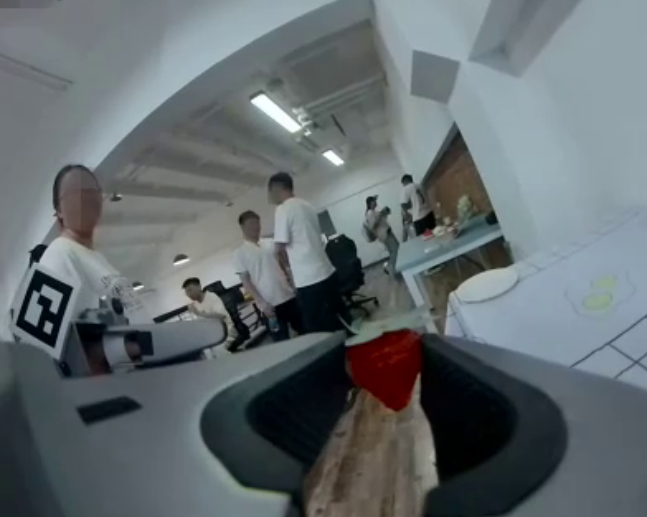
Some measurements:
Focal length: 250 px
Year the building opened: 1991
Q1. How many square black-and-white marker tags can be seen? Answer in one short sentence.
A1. There is one black-and-white marker tag.

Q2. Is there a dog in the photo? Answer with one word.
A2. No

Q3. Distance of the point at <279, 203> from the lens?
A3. 6.4 feet

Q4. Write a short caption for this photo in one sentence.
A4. A gripper holds a red object in a bright white room with people in the background.

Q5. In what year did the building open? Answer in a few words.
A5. In 1991

